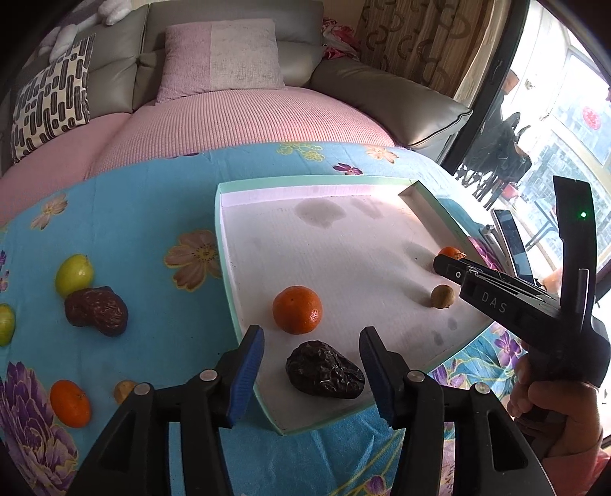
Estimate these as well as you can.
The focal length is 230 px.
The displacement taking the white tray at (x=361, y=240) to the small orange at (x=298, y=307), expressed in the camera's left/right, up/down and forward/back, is 6.5 centimetres left, 5.8 centimetres down and 9.3 centimetres back.
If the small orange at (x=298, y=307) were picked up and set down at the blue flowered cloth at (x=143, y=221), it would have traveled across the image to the left.
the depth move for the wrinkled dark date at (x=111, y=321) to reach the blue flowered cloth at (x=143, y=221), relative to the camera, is farther
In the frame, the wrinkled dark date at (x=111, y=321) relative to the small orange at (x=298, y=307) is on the left.
